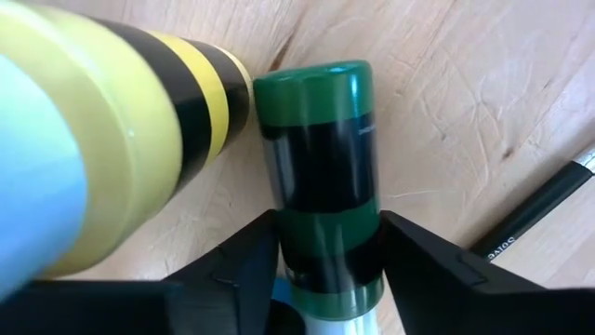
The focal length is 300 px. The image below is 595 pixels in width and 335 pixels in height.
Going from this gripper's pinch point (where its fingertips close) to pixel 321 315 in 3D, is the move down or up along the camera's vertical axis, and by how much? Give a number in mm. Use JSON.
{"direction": "down", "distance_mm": 28}

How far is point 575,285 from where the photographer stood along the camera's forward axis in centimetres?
12.4

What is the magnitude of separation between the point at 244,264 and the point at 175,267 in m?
0.07

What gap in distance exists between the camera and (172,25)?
9.6 centimetres

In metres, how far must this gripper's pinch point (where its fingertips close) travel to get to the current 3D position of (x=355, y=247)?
0.02

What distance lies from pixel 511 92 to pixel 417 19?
0.133 feet

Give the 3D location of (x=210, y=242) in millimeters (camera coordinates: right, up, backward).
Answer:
(-36, -29, -121)

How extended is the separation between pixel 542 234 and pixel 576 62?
0.208 feet

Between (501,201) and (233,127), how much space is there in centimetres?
10.2

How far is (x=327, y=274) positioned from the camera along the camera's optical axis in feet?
0.29

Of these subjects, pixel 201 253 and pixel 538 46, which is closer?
pixel 538 46

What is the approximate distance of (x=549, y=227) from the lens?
0.12 metres

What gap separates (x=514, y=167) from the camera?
10.8 centimetres

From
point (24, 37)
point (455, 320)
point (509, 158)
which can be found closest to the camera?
point (24, 37)

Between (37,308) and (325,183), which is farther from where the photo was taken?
(325,183)

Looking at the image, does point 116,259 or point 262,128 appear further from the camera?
point 116,259

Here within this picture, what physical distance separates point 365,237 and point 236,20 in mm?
78

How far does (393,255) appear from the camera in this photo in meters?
0.09

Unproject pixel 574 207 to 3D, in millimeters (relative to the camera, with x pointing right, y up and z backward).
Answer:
(103, -14, -113)

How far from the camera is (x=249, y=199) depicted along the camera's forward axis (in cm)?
11.4

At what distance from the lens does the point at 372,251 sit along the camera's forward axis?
0.09m

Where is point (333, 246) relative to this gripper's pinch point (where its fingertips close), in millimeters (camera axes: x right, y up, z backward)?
(-1, -3, 23)

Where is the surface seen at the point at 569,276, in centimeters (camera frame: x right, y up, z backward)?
(11.1, -4.4, -12.2)

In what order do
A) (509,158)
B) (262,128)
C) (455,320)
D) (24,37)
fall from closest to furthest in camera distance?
(24,37)
(455,320)
(262,128)
(509,158)

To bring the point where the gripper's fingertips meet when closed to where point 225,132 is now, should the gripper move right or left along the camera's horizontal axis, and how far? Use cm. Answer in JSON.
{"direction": "left", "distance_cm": 2.8}

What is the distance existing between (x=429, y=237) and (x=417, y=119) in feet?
0.14

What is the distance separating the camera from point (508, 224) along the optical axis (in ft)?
0.37
